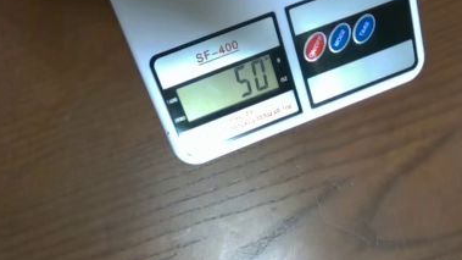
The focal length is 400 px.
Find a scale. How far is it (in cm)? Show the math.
Position in the image: (266, 51)
Endpoints: (135, 59), (422, 44)
Size in pixels = sqrt((422 - 135)^2 + (59 - 44)^2) = 287 px
True size: about 15.6 cm
Depth = focal length * true size / size in pixels = 400 * 15.6 / 287 = 21.7 cm
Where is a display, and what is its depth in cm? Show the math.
Position in the image: (246, 81)
Endpoints: (181, 105), (274, 70)
Size in pixels = sqrt((274 - 181)^2 + (105 - 70)^2) = 99 px
True size: about 5.2 cm
Depth = focal length * true size / size in pixels = 400 * 5.2 / 99 = 21.0 cm
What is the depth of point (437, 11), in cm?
23.6
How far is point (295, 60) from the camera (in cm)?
20.9
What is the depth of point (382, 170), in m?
0.25
